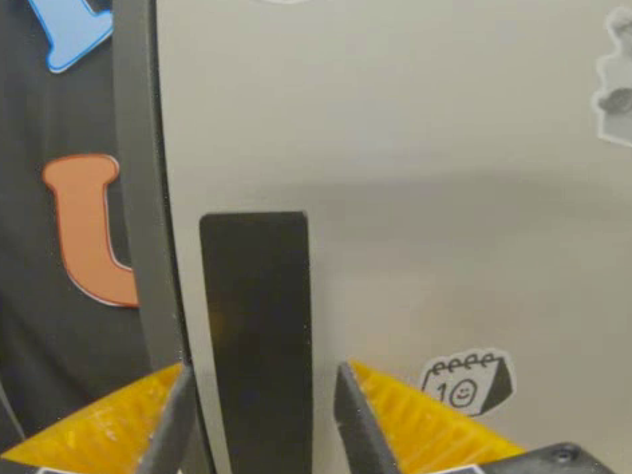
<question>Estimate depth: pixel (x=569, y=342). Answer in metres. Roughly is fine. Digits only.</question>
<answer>0.17</answer>
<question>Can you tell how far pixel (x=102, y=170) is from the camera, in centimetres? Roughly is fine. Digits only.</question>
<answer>65</answer>
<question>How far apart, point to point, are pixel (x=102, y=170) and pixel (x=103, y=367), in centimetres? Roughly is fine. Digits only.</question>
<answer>42</answer>
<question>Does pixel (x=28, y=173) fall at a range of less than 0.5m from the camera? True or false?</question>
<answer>false</answer>
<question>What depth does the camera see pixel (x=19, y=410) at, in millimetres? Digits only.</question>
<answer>751</answer>
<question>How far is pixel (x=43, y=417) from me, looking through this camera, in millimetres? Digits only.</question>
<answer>748</answer>
